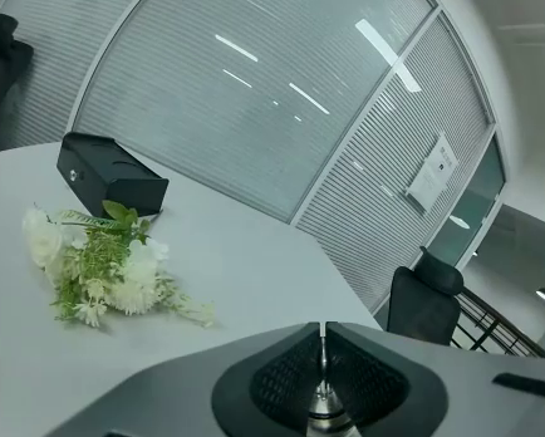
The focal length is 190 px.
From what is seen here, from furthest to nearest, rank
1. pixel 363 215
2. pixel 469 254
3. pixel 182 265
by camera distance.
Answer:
pixel 469 254 > pixel 363 215 > pixel 182 265

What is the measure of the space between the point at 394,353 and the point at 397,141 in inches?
43.20

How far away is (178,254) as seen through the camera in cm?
34.2

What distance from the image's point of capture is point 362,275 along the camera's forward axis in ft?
3.78

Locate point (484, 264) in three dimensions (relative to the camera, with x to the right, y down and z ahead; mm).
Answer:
(3343, 709, 1818)

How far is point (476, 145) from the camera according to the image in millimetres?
904

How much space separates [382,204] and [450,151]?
0.64m

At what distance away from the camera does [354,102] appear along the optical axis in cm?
75.1

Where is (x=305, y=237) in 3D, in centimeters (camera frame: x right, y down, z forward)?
(14.6, 8.7, 84.0)

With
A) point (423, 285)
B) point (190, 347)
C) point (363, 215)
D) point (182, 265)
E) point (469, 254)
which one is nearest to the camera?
point (190, 347)

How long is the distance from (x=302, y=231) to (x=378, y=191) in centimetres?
49.1

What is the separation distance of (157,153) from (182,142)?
0.11m

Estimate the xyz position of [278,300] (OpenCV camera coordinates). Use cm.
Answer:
(0.6, 15.9, 35.2)

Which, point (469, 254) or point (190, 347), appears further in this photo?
point (469, 254)

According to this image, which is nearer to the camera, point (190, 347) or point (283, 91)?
point (190, 347)

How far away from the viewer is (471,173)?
0.97m

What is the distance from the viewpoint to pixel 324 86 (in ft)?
2.34

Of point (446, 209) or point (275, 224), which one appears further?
point (446, 209)

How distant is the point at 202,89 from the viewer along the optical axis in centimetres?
66.7

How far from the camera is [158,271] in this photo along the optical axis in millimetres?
221

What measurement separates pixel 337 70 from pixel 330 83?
0.223ft

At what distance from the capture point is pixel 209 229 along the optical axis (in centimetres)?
48.4

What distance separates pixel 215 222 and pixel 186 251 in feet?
0.59
